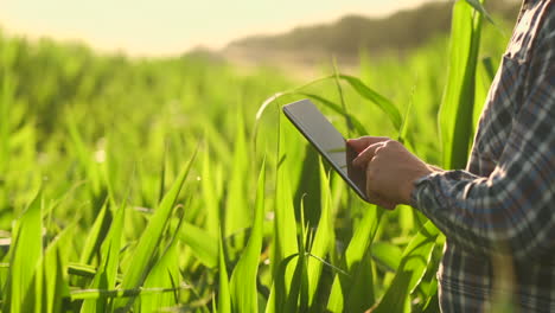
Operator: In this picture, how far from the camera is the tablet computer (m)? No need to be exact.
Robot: 1.8 m
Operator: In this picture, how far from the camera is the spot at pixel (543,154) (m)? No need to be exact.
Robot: 1.5 m
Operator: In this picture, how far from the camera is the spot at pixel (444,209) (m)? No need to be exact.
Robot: 1.6 m
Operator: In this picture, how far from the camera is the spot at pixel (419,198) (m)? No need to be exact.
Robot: 1.6 m
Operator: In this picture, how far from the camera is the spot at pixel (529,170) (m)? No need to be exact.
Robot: 1.5 m
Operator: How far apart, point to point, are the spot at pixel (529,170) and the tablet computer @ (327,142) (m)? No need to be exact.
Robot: 0.4 m
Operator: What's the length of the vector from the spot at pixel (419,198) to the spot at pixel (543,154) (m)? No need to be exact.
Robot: 0.2 m
